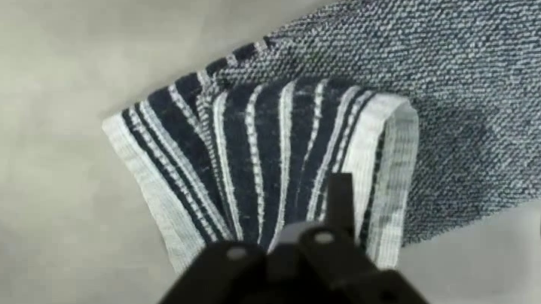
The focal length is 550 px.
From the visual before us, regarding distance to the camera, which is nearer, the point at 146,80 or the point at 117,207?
the point at 146,80

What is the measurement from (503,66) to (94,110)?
0.26 meters

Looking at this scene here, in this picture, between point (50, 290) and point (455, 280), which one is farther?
point (50, 290)

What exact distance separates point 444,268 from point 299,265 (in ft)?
0.95

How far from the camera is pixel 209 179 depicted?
362 millimetres

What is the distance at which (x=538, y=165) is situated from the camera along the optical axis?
337 millimetres

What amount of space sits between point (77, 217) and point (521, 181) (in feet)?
0.97

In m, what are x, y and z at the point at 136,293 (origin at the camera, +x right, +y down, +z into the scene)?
(-0.093, 0.100, 0.412)

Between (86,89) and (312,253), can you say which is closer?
(312,253)

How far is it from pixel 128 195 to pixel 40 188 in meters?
0.06

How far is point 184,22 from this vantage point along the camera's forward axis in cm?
34.5

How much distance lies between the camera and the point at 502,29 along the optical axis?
1.028 ft

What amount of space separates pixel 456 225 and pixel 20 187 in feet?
0.95

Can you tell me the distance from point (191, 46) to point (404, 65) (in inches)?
5.14

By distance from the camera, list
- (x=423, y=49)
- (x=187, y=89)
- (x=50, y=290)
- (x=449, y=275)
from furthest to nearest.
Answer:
(x=50, y=290), (x=449, y=275), (x=187, y=89), (x=423, y=49)

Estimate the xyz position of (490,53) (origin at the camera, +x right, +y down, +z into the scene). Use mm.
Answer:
(132, -60, 318)

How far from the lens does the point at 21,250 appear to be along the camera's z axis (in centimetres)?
41.0

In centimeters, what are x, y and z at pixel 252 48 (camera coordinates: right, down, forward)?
(-1.0, -6.3, 34.2)

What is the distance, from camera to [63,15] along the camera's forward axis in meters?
0.35

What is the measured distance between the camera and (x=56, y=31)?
356 mm

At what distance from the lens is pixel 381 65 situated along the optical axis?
0.33 m

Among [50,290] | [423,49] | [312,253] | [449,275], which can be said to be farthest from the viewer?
[50,290]

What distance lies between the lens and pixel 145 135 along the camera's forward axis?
0.36 m
